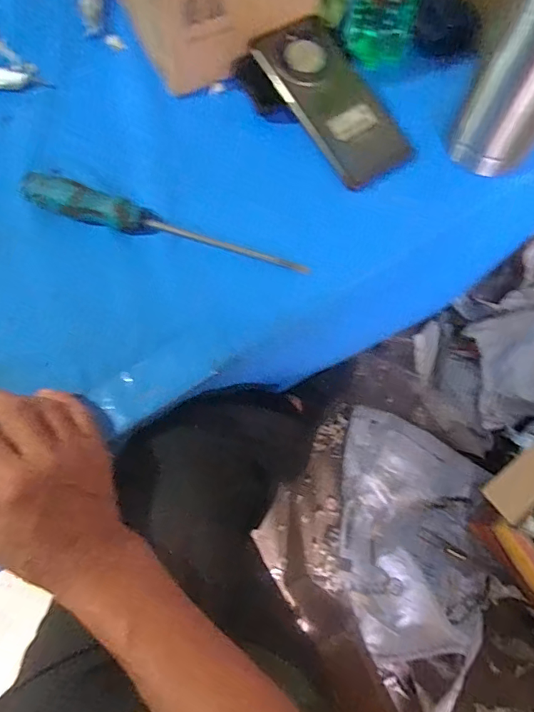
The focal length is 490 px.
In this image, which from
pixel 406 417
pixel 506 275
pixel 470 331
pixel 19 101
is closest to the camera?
pixel 19 101

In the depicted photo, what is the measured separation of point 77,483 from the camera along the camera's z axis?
333mm

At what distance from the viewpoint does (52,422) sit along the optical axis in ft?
1.129

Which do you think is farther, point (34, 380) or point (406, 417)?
point (406, 417)

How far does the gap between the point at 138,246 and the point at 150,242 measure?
12 mm

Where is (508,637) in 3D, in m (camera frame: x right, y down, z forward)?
(0.444, 0.518, 0.905)

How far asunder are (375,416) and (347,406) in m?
0.059

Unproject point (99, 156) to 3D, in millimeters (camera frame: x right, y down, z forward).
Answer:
(-159, -190, 466)

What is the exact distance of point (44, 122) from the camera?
1.520 ft

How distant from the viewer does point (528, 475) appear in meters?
0.775

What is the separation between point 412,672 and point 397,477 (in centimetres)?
32.5

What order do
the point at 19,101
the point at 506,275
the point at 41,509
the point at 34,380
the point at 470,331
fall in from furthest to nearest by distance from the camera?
the point at 470,331 > the point at 506,275 > the point at 19,101 > the point at 34,380 > the point at 41,509

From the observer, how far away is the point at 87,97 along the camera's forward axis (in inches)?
18.95

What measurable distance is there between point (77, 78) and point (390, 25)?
0.309 metres

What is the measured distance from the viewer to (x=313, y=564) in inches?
36.93

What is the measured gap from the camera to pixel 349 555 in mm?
908

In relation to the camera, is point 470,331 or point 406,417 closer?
point 470,331

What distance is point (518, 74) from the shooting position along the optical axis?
37.9cm

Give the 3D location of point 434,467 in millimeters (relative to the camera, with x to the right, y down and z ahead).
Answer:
(330, 219, 966)

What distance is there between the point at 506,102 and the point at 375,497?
73.2 centimetres

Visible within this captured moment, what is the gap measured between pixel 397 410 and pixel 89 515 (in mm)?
789

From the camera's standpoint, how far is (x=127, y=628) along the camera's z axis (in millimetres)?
312

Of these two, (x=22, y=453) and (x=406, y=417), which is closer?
(x=22, y=453)
